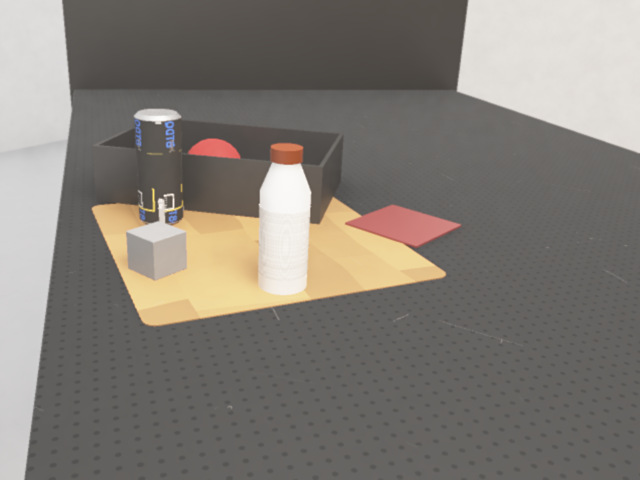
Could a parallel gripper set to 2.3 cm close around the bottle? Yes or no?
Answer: no
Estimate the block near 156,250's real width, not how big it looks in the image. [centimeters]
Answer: approx. 6 cm
